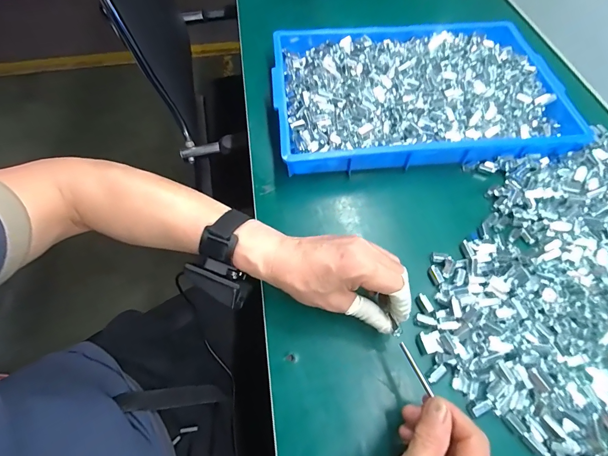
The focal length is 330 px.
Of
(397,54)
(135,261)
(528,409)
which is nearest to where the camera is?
(528,409)

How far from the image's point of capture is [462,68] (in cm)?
49.1

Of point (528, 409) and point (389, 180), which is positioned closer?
point (528, 409)

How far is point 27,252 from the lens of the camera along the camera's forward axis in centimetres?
27.9

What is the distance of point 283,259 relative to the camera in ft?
1.010

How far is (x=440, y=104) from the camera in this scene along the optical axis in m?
0.460

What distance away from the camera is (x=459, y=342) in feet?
1.095

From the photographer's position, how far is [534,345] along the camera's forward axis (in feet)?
1.051

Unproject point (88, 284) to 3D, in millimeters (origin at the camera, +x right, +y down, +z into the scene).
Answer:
(-774, 202, 1202)

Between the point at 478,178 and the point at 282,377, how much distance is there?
365mm

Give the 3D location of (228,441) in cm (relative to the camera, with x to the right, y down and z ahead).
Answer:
(-9.7, 27.6, 43.0)

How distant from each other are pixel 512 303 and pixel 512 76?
356 mm

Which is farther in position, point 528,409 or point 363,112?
point 363,112

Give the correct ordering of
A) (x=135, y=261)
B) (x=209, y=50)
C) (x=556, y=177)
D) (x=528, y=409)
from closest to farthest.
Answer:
(x=528, y=409) < (x=556, y=177) < (x=135, y=261) < (x=209, y=50)

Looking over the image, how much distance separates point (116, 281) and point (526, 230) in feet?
4.230

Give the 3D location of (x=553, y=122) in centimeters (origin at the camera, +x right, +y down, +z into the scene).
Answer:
(36.9, -15.6, 47.1)

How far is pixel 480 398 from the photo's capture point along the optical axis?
12.31 inches

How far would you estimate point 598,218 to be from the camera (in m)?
0.380

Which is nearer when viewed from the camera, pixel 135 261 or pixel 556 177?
pixel 556 177

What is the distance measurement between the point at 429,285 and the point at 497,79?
0.346 m

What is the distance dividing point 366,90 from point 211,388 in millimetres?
472

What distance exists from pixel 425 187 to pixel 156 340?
44.4cm

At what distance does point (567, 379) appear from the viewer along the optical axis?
11.94 inches
